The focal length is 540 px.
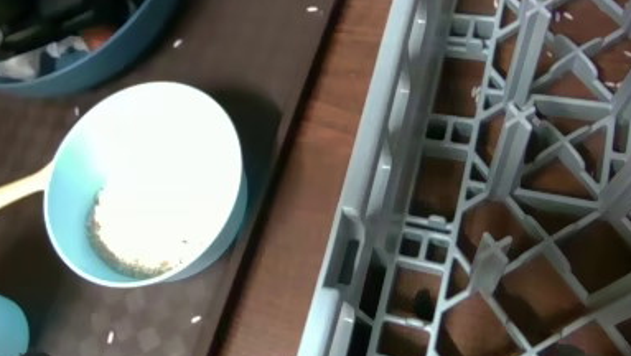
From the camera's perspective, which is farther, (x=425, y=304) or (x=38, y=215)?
(x=38, y=215)

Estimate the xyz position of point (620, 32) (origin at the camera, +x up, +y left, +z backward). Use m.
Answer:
(0.079, -0.165, -0.300)

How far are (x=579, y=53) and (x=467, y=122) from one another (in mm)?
68

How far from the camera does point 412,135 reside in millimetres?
278

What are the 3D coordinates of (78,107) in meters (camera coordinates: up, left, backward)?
(0.050, 0.171, -0.378)

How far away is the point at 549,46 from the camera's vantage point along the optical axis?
1.019ft

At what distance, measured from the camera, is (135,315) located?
0.311 meters

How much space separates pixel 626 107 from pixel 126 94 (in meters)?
0.270

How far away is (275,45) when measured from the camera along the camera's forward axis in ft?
1.184

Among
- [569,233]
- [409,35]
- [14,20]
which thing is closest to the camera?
[409,35]

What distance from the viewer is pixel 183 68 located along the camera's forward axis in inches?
14.59

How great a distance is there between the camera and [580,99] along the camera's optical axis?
0.972 feet

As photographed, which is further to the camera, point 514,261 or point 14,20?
point 14,20

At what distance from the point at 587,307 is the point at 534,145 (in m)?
0.087

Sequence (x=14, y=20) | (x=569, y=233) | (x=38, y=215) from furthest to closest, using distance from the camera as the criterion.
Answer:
(x=38, y=215), (x=14, y=20), (x=569, y=233)

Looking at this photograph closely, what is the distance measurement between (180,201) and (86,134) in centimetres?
6.9

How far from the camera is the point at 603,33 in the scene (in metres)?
0.310

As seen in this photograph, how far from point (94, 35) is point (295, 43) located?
12.8 cm

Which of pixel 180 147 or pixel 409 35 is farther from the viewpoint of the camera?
pixel 180 147

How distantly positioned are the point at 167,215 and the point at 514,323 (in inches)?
7.98

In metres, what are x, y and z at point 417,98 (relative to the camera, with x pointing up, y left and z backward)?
(0.040, -0.051, -0.273)

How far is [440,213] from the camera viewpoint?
294 mm

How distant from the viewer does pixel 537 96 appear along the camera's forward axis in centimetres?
29.6
